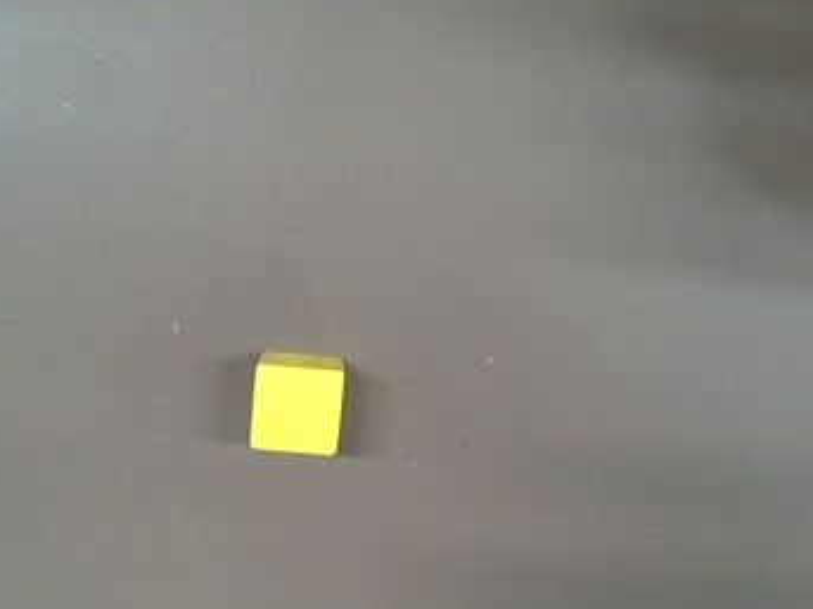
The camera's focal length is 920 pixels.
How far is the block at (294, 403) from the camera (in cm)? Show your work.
True size ≈ 4.9 cm
Edge pixels: (255, 400), (342, 407)
Size in the image = √((342 - 255)² + (407 - 400)²) = 87 px
Distance = focal length · true size / size in the image = 920 · 4.9 / 87 = 51.8 cm
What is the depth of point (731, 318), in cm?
54.9
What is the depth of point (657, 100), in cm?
52.7
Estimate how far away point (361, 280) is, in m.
0.553
